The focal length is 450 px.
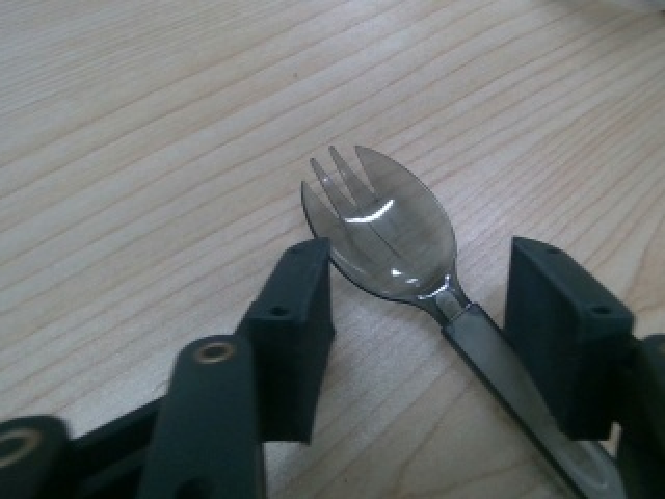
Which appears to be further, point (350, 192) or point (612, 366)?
point (350, 192)

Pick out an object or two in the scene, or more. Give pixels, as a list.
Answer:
- clear grey plastic spork (381, 221)

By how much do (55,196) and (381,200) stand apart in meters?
0.094

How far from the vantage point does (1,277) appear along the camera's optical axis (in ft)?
0.406

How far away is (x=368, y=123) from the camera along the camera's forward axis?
134mm

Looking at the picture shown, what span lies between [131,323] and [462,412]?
8.3 centimetres

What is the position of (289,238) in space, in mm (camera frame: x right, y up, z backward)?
(-11, 3, -117)

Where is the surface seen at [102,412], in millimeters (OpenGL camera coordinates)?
(-52, -37, -107)

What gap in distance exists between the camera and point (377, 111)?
136mm

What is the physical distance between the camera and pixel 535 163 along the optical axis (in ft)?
0.408

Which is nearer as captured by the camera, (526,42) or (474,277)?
(474,277)

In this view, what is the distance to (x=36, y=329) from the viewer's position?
117 mm

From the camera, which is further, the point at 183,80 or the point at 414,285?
the point at 183,80

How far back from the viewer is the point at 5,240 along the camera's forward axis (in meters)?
0.128

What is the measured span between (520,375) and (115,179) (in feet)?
0.386

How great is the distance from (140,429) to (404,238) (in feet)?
0.196

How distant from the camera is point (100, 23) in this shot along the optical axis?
0.158 m

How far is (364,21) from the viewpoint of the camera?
0.150 meters
